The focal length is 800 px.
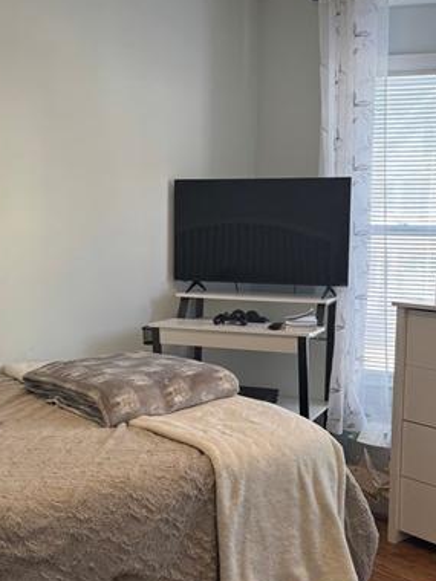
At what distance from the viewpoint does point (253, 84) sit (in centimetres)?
417

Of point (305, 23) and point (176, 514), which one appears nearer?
point (176, 514)

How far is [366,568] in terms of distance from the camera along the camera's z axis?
242cm

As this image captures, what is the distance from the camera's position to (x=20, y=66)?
336cm

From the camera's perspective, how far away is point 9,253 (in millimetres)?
3380

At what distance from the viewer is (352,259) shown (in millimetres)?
3600

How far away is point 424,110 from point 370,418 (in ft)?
4.80

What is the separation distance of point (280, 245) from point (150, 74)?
1013 mm

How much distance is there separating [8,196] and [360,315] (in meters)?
1.62

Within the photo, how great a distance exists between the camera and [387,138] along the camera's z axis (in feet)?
12.4

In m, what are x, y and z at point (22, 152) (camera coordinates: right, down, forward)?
(-0.82, -0.58, 3.39)

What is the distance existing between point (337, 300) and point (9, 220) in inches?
58.2

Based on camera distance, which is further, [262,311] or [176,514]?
[262,311]

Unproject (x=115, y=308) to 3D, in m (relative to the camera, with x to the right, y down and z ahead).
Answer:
(-0.48, 0.08, 3.74)

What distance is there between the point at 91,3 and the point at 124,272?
120 centimetres

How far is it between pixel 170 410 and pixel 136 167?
1.64m

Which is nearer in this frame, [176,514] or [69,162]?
[176,514]

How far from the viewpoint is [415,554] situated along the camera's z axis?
3185 millimetres

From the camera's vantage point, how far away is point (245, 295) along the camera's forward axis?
371 centimetres

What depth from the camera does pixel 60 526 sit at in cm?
181

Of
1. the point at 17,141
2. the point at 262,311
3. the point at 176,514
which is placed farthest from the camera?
the point at 262,311

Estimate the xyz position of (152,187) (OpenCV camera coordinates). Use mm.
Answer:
(-314, -491, 3834)

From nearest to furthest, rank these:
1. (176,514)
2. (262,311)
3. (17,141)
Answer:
1. (176,514)
2. (17,141)
3. (262,311)
